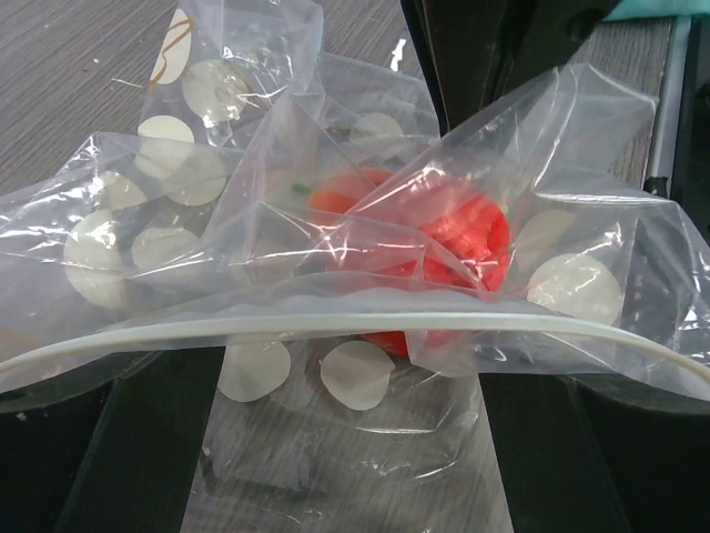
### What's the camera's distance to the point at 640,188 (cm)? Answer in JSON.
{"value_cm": 22.3}

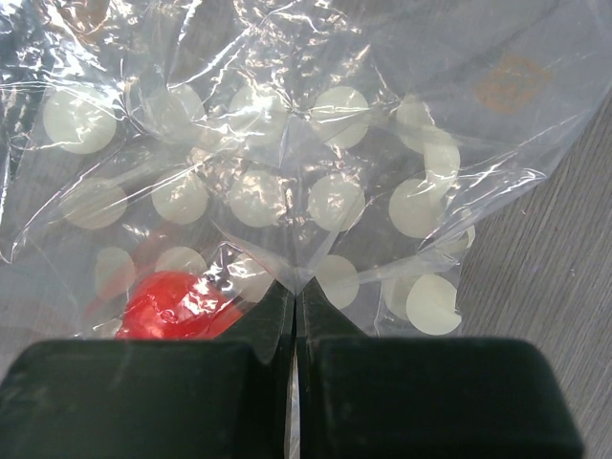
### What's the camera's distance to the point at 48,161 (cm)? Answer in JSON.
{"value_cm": 19.4}

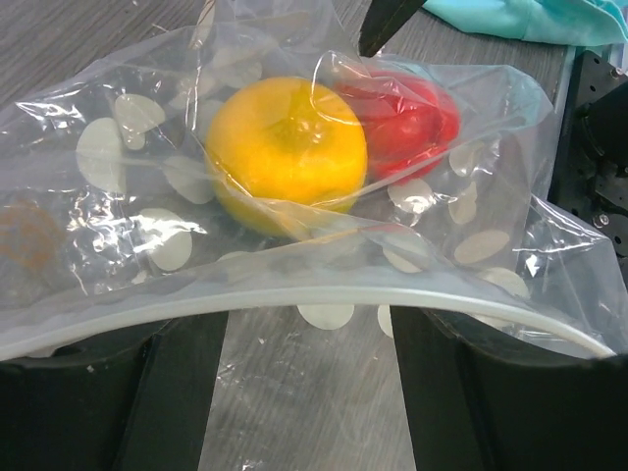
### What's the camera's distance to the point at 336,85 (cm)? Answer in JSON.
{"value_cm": 20.1}

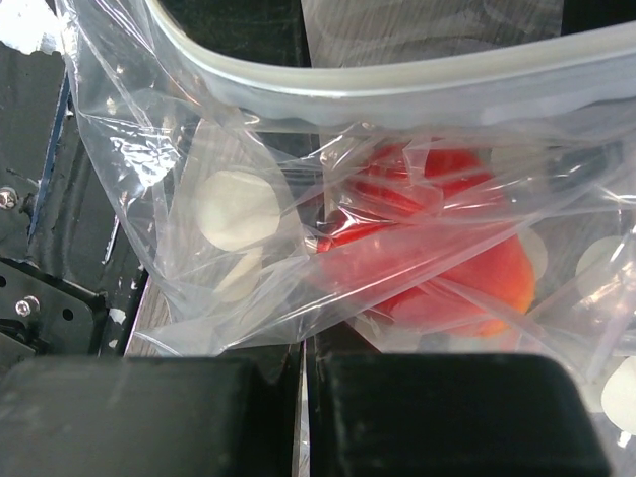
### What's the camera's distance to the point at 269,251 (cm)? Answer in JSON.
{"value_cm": 16.2}

